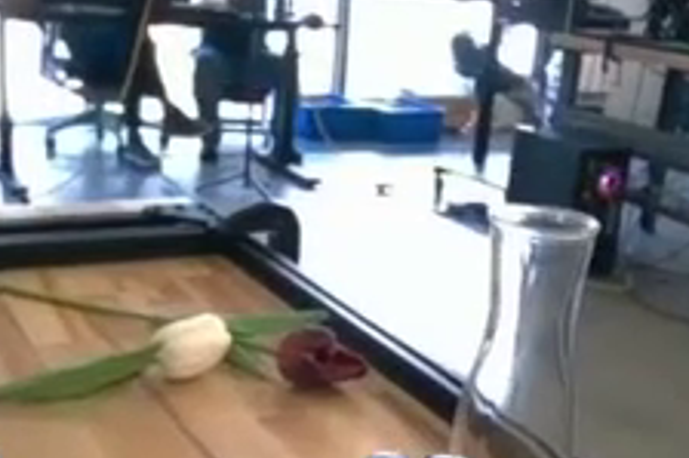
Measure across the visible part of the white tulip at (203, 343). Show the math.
Actual size ≈ 4.2 cm
Opposite edges: (158, 358), (228, 335)
Size in pixels = √((228 - 158)² + (358 - 335)²) = 74 px
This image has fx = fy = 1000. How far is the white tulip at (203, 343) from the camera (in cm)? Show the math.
Distance from the camera = focal length × actual size / size in pixels = 1000 × 4.2 / 74 = 56.8 cm
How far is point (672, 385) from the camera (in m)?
2.77
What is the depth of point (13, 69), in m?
4.22
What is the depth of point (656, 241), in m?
3.90
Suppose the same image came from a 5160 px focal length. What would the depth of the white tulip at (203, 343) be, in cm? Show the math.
Distance from the camera = focal length × actual size / size in pixels = 5160 × 4.2 / 74 = 292.9 cm
